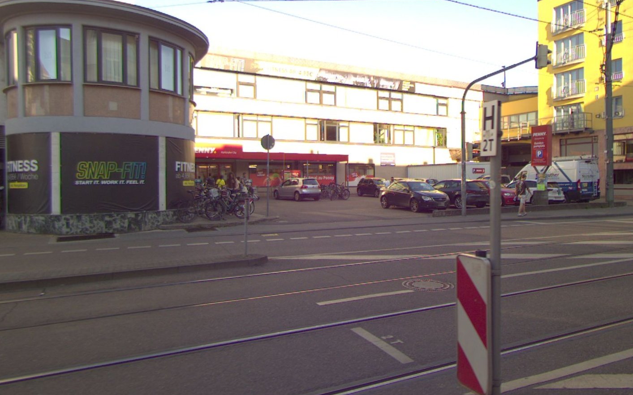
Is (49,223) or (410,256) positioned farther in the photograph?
(49,223)

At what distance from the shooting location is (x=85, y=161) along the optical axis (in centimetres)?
1361

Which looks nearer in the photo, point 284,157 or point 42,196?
point 42,196

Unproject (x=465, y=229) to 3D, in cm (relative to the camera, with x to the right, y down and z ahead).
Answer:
(463, 96, 1345)

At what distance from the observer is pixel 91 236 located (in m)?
13.6

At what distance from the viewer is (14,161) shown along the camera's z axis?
13912mm

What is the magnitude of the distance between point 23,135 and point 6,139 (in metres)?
0.77

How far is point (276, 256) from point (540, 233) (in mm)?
7492

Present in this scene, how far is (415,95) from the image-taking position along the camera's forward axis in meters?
42.1

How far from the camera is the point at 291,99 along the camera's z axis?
35.9 meters

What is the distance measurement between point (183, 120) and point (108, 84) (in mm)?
2776

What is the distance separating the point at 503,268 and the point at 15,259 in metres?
9.29

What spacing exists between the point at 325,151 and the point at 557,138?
64.6ft

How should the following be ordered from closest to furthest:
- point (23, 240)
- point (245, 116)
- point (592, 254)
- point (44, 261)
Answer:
point (592, 254), point (44, 261), point (23, 240), point (245, 116)

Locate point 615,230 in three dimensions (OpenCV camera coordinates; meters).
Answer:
(8.67, 0.93, 12.25)

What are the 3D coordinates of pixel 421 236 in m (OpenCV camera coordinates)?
(2.86, 1.02, 11.86)

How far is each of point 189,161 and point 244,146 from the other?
57.8 ft

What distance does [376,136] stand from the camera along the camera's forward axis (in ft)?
130

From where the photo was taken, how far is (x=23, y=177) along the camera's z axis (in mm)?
13817

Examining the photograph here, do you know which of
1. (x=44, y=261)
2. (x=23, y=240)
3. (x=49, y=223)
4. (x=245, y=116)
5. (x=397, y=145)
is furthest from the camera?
(x=397, y=145)

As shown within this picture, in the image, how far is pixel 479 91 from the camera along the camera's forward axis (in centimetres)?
4517

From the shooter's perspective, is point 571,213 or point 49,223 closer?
point 49,223

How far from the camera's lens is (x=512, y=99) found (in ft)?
135
